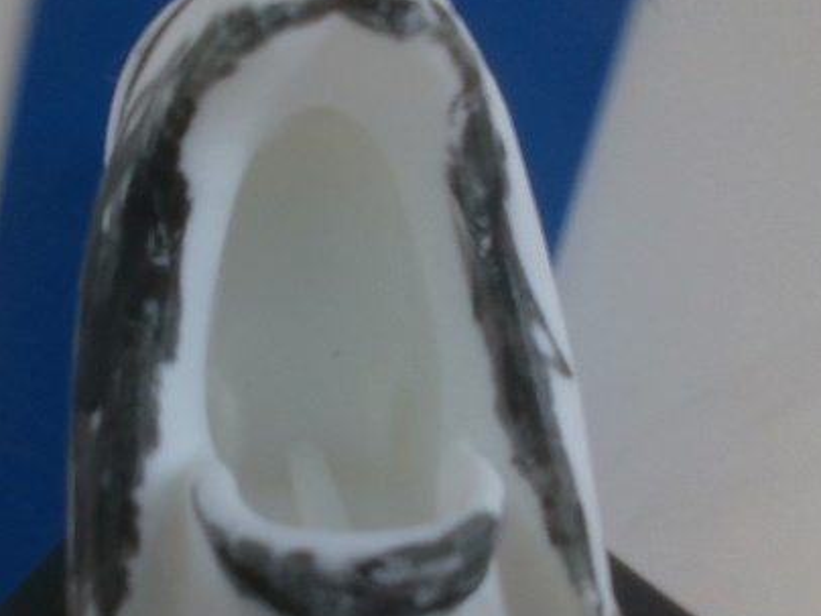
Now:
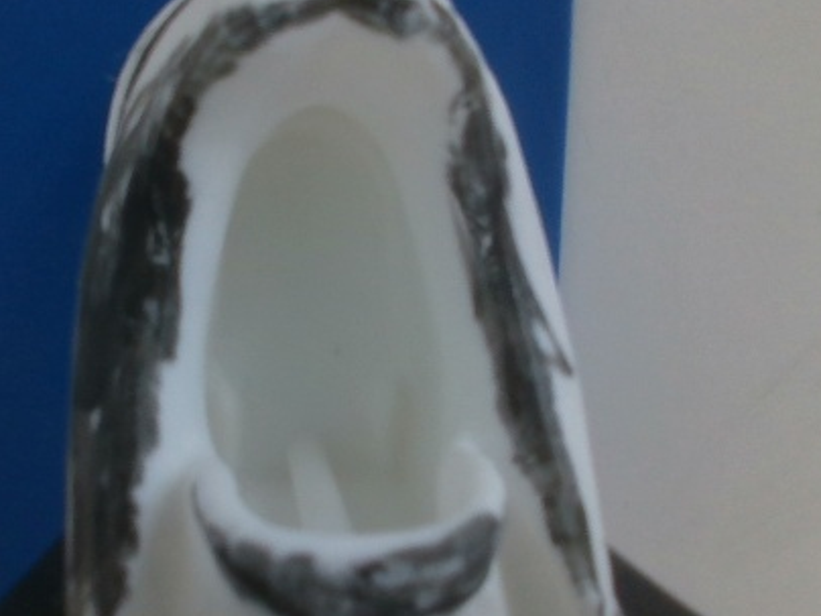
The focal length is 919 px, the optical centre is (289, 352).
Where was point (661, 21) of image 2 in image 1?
[690, 114]
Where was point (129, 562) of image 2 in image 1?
on the gripper
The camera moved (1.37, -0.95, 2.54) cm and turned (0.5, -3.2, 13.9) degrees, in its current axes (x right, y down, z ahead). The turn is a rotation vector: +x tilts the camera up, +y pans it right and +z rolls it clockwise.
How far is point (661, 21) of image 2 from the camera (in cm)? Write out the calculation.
Match in image 1: (690, 114)
Lens distortion: small
With the camera's turn undone = (690, 114) rotated by (-0.5, 3.2, -13.9) degrees = (681, 19)
Shift in x = 681 - 661 = 20 px
Pixels from centre = 681 - 289 = 392 px
Depth = (focal length · move right - pixels from centre · move ahead) / shift = (919 · 1.37 - 392 · 2.54) / 20 = (1259.03 - 995.68) / 20 = 263.35 / 20 = 13.2 cm
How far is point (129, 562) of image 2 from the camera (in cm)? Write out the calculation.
Match in image 1: it moves with the camera, so can't triangulate
Depth ≈ 8.2 cm
